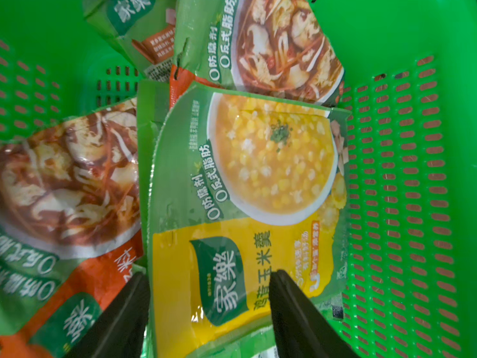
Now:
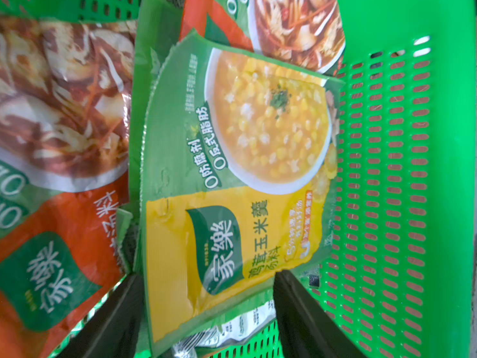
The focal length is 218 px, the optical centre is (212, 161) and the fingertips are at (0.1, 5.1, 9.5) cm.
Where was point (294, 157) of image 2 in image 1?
[297, 187]
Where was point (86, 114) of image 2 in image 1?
[104, 186]
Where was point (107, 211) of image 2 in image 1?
[126, 266]
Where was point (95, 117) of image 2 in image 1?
[111, 186]
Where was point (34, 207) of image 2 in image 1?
[65, 277]
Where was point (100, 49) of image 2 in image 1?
[111, 129]
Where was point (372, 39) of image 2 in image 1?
[372, 64]
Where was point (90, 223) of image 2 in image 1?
[113, 279]
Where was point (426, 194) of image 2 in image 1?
[449, 212]
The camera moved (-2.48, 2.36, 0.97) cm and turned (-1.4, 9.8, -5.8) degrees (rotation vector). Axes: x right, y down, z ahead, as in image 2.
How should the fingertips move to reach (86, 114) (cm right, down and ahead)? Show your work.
In image 1: (104, 186)
Lens distortion: small, but non-square pixels can throw off triangulation
Estimated depth: about 9.7 cm
Right of the camera: about -5.6 cm
Down from the camera: about -1.9 cm
Offset = (right, down, depth) - fingertips = (-5.6, -1.9, 9.7) - (0.1, 5.1, 9.5) = (-5.7, -7.0, 0.2) cm
Is that point where the fingertips would close? no
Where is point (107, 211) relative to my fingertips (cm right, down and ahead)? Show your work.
In image 1: (126, 266)
Lens distortion: small, but non-square pixels can throw off triangulation
Estimated depth: about 10.0 cm
Right of the camera = (x - centre x) * depth / focal length = (107 - 212) * 10.0 / 218 = -4.8 cm
Down from the camera = (y - centre y) * depth / focal length = (211 - 161) * 10.0 / 218 = 2.3 cm
Offset = (right, down, depth) - fingertips = (-4.8, 2.3, 10.0) - (0.1, 5.1, 9.5) = (-4.9, -2.8, 0.5) cm
Is that point where the fingertips would close? no
